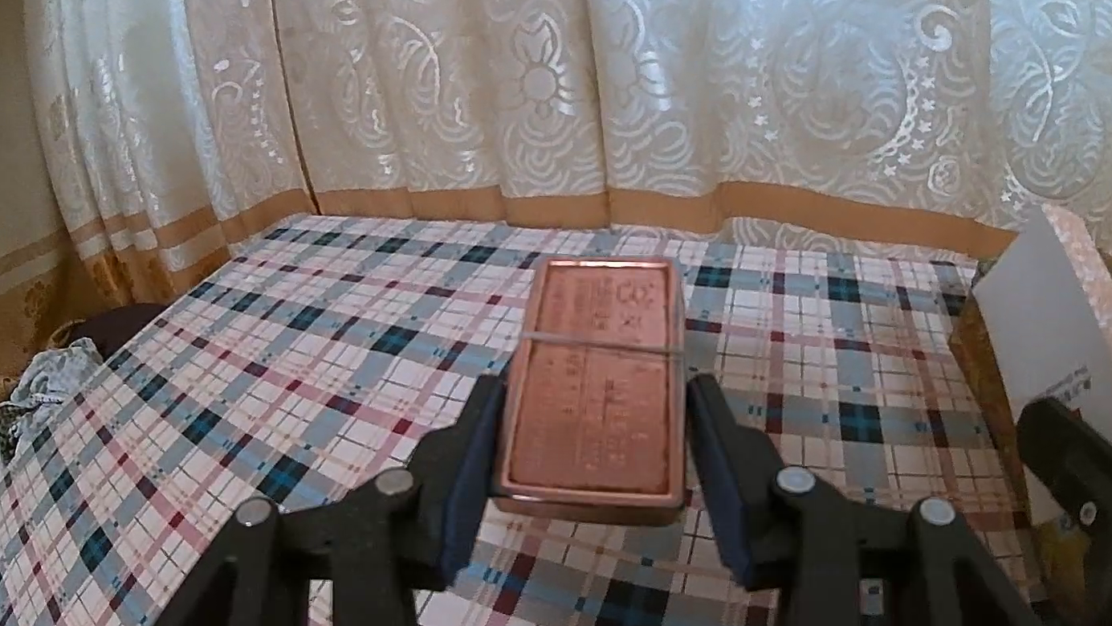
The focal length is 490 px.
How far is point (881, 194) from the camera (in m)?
0.30
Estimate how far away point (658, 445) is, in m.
0.10
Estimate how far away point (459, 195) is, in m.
0.40
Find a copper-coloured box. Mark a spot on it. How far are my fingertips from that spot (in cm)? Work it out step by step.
Where the fingertips would meet: pixel (594, 392), depth ≈ 13.1 cm
Copper-coloured box: pixel (593, 415), depth ≈ 10.7 cm
Ahead = object depth − fingertip depth = 10.7 − 13.1 = -2.4 cm
Right of the fingertips ≈ 0.0 cm
Down from the fingertips ≈ -0.1 cm
Total distance = √(ahead² + right² + down²) = √((-2.4)² + 0.0² + (-0.1)²) = 2.4 cm
